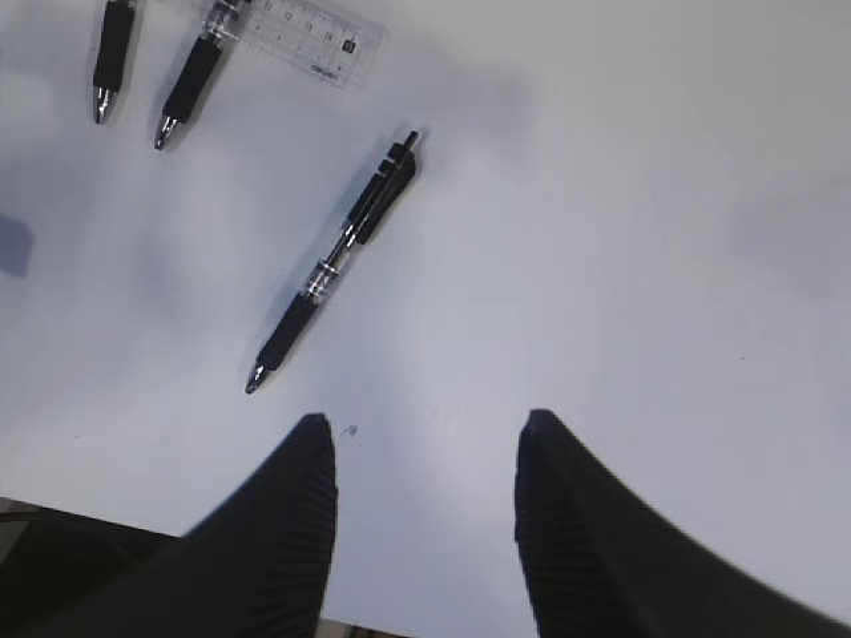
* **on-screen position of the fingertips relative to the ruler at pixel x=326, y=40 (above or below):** below
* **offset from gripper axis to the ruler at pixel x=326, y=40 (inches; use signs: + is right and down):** -1.5, -2.2
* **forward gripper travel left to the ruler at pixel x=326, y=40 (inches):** 8.7
